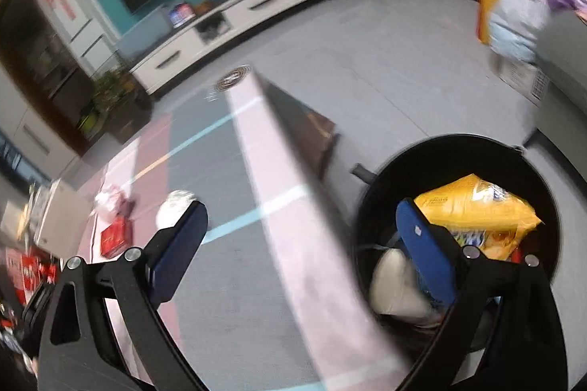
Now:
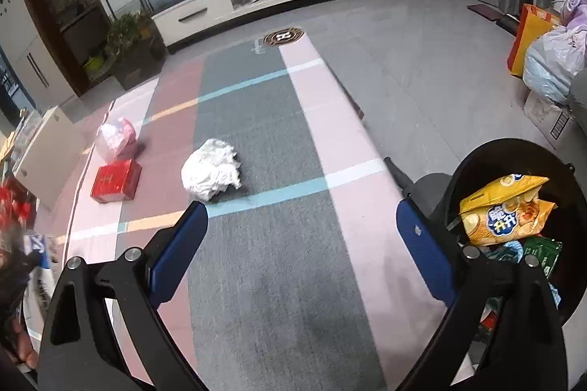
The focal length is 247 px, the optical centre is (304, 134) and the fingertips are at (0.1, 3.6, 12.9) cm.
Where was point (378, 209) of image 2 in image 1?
[301, 229]
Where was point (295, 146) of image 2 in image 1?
[240, 184]
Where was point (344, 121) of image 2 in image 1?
[275, 155]
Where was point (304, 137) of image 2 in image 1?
[246, 175]
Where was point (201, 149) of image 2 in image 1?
[169, 200]
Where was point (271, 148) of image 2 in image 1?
[222, 189]
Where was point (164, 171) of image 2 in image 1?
[150, 222]
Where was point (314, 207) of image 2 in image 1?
[254, 233]
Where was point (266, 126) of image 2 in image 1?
[218, 169]
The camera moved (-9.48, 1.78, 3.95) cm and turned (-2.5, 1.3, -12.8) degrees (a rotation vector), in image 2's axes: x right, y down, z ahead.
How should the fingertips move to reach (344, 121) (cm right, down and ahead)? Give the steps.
In image 1: (275, 155)
Lens distortion: small
With the camera's turn undone = (275, 155) rotated by (2.5, -1.3, 12.8) degrees = (267, 137)
Disparity in x = 267 - 344 = -77 px
Pixels from centre = 267 - 304 = -37 px
Depth = (focal length * move right - pixels from centre * move ahead) / disparity = (247 * (-9.48) - (-37) * 3.95) / (-77) = (-2341.56 - (-146.15)) / (-77) = -2195.41 / (-77) = 28.5 cm
Right of the camera = (x - centre x) * depth / focal length = (344 - 304) * 28.5 / 247 = 4.6 cm
Down from the camera = (y - centre y) * depth / focal length = (121 - 134) * 28.5 / 247 = -1.5 cm
Offset = (right, down, depth) - fingertips = (4.6, -1.5, 28.5) - (0.1, 3.6, 12.9) = (4.5, -5.1, 15.6) cm
Between the fingers? no
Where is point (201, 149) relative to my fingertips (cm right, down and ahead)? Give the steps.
In image 1: (169, 200)
Lens distortion: too large to triangulate
Depth by eye ~ 25.1 cm
Right of the camera ~ -11.2 cm
Down from the camera ~ 1.6 cm
Offset = (right, down, depth) - fingertips = (-11.2, 1.6, 25.1) - (0.1, 3.6, 12.9) = (-11.3, -2.0, 12.2) cm
Between the fingers? no
